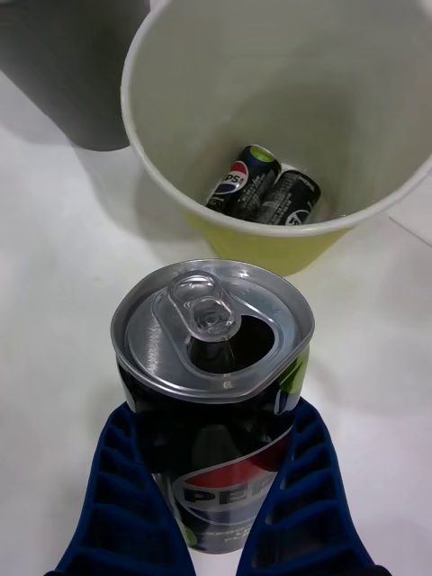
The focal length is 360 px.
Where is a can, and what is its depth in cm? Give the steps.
Pixel: (254, 173)
Endpoints: (229, 173), (263, 194)
Apparent span = √((263 − 229)² + (194 − 173)²) = 40 px
Real span ≈ 4.5 cm
Depth = focal length × real span ÷ apparent span = 360 × 4.5 ÷ 40 = 40.5 cm
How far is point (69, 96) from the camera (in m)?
0.37
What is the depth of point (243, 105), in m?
0.36
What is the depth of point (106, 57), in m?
0.34
